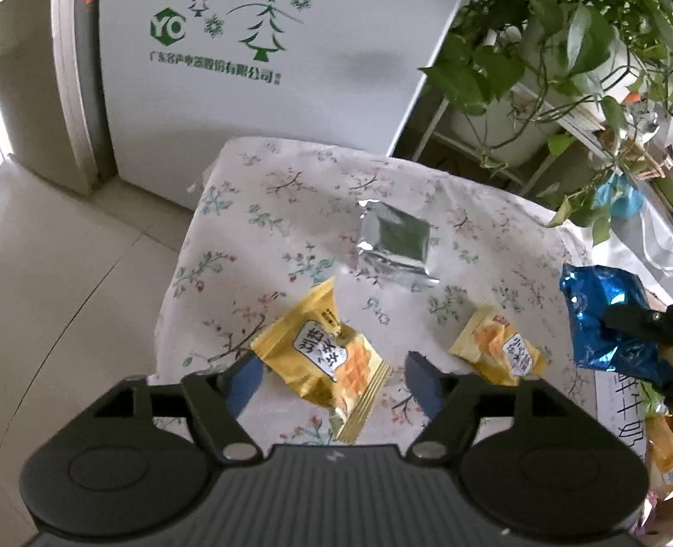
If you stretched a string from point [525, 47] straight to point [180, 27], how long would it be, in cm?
43.7 cm
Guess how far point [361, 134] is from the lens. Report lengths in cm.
34.5 cm
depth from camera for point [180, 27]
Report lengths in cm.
27.8 cm
